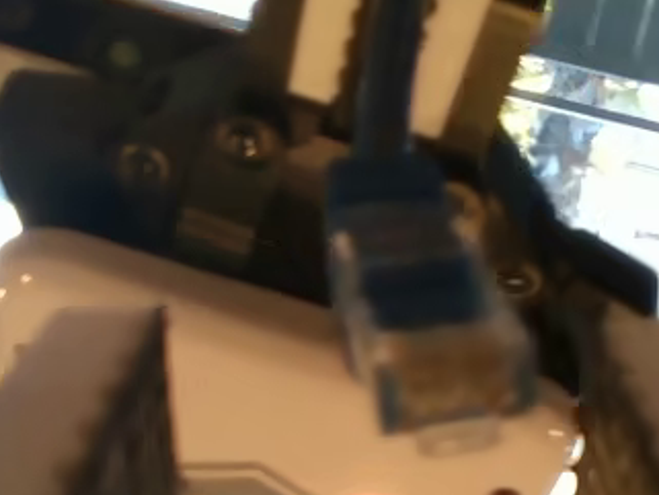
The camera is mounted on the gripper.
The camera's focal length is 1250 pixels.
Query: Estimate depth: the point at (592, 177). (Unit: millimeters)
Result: Approx. 2503mm
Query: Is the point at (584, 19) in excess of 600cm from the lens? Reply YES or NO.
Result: NO
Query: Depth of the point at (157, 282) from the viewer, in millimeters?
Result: Approx. 184mm
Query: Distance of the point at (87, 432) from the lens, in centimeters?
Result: Approx. 9.8cm
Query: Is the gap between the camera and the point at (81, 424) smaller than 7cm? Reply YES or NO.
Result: NO
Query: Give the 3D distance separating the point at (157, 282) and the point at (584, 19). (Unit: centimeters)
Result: Approx. 250.1cm
